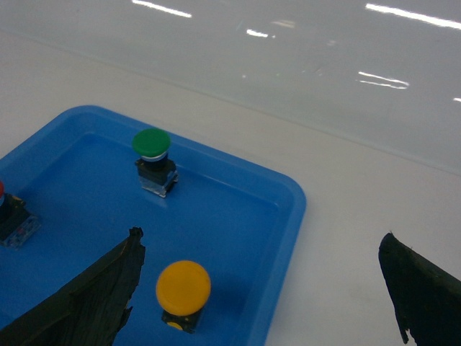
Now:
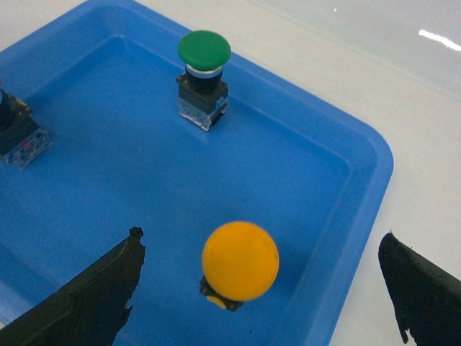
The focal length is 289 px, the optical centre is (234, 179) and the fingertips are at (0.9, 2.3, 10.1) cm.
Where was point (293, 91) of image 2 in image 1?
[226, 158]
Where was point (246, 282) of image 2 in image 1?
[187, 302]
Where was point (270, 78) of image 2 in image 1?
[208, 151]
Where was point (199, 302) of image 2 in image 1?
[163, 332]
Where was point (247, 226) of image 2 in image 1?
[185, 263]
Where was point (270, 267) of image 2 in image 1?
[203, 288]
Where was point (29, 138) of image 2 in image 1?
[23, 224]
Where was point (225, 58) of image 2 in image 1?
[167, 145]
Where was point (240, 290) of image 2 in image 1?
[183, 308]
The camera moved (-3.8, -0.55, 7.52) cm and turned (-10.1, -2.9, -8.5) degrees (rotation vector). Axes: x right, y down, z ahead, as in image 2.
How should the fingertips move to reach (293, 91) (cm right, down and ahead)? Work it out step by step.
In image 1: (226, 158)
Lens distortion: small
Without the rotation = (226, 158) rotated by (10.1, 2.9, 8.5) degrees = (248, 106)
Shift in x = 248 − 293 = -45 px
Pixels from centre = 248 − 234 = 14 px
Depth = (focal length × move right − pixels from centre × move ahead) / shift = (289 × (-3.8) − 14 × 7.52) / (-45) = (-1098.2 − 105.28) / (-45) = -1203.48 / (-45) = 26.7 cm
Right of the camera = (x − centre x) × depth / focal length = (293 − 234) × 26.7 / 289 = 5.5 cm
Down from the camera = (y − centre y) × depth / focal length = (91 − 179) × 26.7 / 289 = -8.1 cm
From the fingertips = (right, down, depth) − fingertips = (5.5, -8.1, 26.7) − (0.9, 2.3, 10.1) = (4.6, -10.4, 16.6) cm
Would the fingertips close on that exact spot? no
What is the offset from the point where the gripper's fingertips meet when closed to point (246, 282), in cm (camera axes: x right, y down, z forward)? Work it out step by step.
In image 1: (187, 302)
Lens distortion: small
Without the rotation = (187, 302) rotated by (10.1, 2.9, 8.5) degrees = (191, 238)
Shift in x = 191 − 246 = -55 px
Pixels from centre = 191 − 234 = -43 px
Depth = (focal length × move right − pixels from centre × move ahead) / shift = (289 × (-3.8) − (-43) × 7.52) / (-55) = (-1098.2 − (-323.36)) / (-55) = -774.84 / (-55) = 14.1 cm
Right of the camera = (x − centre x) × depth / focal length = (246 − 234) × 14.1 / 289 = 0.6 cm
Down from the camera = (y − centre y) × depth / focal length = (282 − 179) × 14.1 / 289 = 5.0 cm
From the fingertips = (right, down, depth) − fingertips = (0.6, 5.0, 14.1) − (0.9, 2.3, 10.1) = (-0.3, 2.7, 4.0) cm
Would the fingertips close on that exact spot? no
